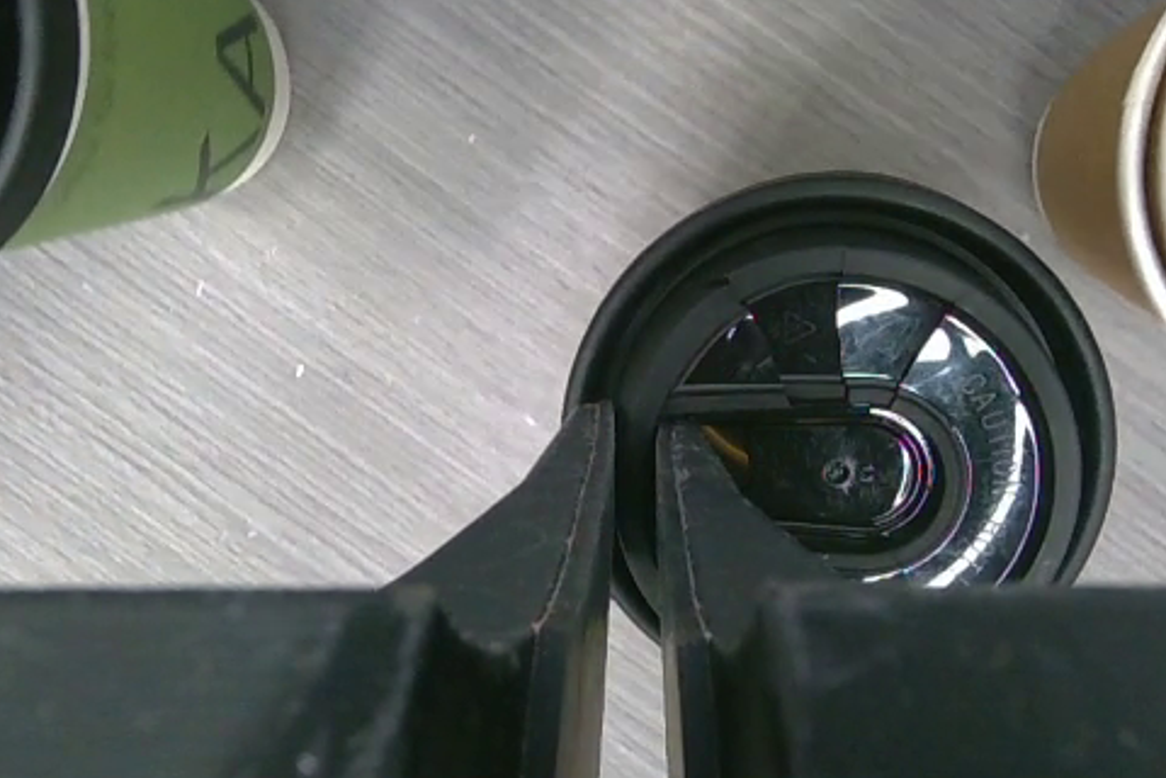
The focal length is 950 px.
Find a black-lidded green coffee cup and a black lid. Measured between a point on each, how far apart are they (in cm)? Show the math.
Black-lidded green coffee cup: at (81, 79), depth ≈ 15.2 cm
Black lid: at (892, 375), depth ≈ 13.8 cm
Gap across the image ≈ 13.5 cm
Depth gap = 15.2 − 13.8 = 1.4 cm
Total distance = √(gap across the image² + depth gap²) = √(13.5² + 1.4²) = 13.6 cm
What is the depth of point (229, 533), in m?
0.266
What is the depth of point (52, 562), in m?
0.272
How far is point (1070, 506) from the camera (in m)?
0.138
